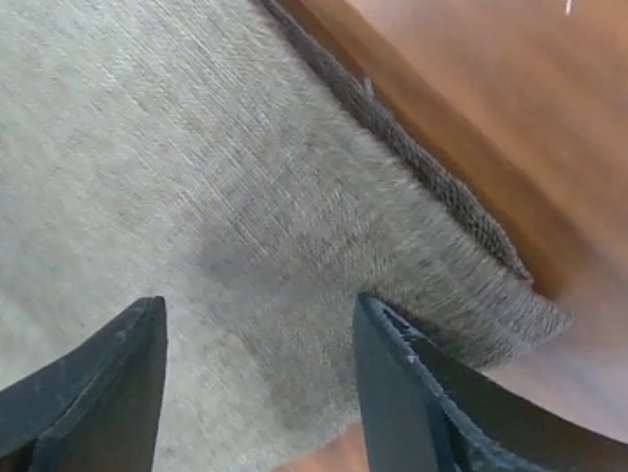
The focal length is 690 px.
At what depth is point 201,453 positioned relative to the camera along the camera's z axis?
0.198m

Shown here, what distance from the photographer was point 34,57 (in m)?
0.162

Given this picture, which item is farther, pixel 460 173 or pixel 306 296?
pixel 306 296

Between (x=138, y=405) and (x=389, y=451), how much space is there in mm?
42

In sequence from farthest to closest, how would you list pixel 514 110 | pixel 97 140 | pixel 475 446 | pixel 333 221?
pixel 97 140 > pixel 333 221 > pixel 514 110 > pixel 475 446

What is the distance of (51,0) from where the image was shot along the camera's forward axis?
15.1cm

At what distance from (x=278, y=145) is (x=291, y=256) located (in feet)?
0.088

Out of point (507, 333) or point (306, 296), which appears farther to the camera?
point (306, 296)

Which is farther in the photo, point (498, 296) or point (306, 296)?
point (306, 296)

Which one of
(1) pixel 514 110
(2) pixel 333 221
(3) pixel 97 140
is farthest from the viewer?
(3) pixel 97 140

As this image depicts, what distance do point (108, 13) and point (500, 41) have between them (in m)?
0.083

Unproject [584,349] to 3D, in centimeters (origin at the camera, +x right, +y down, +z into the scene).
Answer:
(5.3, 2.2, 13.9)

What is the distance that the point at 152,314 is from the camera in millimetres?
132

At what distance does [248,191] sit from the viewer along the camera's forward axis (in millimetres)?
153

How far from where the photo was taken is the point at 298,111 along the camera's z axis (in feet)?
0.446

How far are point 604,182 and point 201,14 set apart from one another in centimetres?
8.1

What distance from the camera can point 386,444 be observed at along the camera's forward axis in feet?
0.370

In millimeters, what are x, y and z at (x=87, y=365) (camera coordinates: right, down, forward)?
(-34, 19, 100)

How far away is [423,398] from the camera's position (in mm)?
90

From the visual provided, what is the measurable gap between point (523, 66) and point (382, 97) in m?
0.026

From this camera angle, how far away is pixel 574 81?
4.48 inches

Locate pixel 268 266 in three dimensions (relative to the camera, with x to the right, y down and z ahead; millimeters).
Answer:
(-11, 7, 161)
